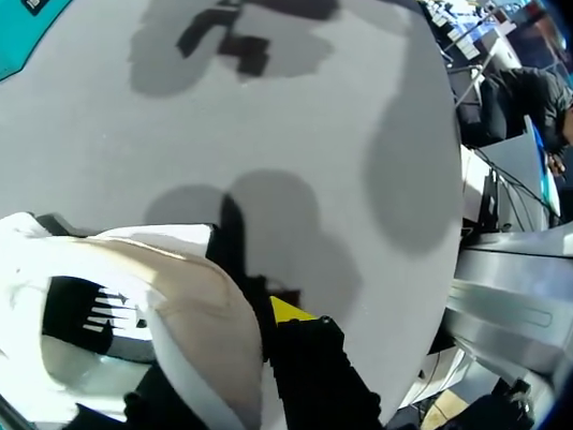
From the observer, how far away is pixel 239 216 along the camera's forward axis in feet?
0.512

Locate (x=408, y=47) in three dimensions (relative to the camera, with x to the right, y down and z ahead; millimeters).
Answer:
(167, -214, 203)

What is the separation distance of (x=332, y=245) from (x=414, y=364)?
0.635 ft

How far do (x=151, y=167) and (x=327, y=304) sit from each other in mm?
170

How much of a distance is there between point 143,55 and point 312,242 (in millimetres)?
227

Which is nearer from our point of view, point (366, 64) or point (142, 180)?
point (142, 180)

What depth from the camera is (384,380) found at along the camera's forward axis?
18.3 centimetres

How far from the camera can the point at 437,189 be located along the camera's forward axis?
197 millimetres

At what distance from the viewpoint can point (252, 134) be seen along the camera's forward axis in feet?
0.523

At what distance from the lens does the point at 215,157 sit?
153 millimetres

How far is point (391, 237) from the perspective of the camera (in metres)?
0.182

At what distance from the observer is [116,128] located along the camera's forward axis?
136mm

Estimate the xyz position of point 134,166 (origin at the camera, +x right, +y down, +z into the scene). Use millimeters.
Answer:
(-112, -37, 140)

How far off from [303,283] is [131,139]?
0.173m

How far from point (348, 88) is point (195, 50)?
141 millimetres

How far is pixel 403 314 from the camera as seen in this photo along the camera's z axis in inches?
7.31

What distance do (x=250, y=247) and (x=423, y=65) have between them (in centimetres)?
30.2

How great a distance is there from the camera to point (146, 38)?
0.139 metres

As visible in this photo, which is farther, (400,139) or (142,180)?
(400,139)

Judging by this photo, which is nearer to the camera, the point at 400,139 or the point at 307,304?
the point at 307,304

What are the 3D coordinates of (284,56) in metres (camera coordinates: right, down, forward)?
(0.003, -0.141, 0.167)
